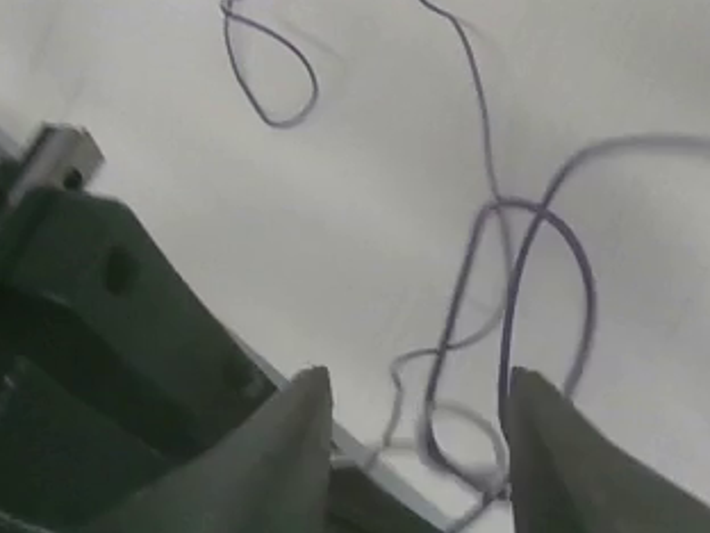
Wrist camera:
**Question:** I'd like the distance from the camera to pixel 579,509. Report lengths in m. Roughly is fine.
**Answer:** About 0.09 m.

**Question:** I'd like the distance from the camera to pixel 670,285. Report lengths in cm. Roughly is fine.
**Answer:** About 32 cm.

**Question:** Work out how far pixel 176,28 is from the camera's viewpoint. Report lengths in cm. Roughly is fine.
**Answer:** About 47 cm.

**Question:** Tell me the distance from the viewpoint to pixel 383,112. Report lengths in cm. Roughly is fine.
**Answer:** About 40 cm.

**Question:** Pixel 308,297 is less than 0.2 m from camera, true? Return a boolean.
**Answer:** False

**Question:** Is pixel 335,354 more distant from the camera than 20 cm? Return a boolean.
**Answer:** True

